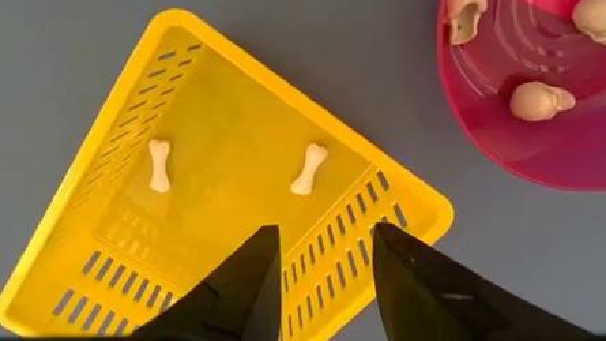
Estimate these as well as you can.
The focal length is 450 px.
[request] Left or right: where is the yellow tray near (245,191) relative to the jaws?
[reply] Looks like left.
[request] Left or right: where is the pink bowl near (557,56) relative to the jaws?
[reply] Looks like right.
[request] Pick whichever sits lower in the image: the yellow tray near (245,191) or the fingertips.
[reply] In the image, the fingertips appear lower than the yellow tray near (245,191).
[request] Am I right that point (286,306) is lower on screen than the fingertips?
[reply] Yep.
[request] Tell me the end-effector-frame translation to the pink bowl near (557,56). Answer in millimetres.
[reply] The gripper should go 95 millimetres right, 38 millimetres up and 82 millimetres forward.
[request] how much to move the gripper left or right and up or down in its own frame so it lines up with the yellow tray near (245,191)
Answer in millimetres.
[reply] Shift 30 millimetres left and 24 millimetres down.
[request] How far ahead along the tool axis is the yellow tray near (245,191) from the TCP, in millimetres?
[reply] Roughly 96 millimetres.
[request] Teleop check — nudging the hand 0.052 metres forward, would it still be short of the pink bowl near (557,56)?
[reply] yep
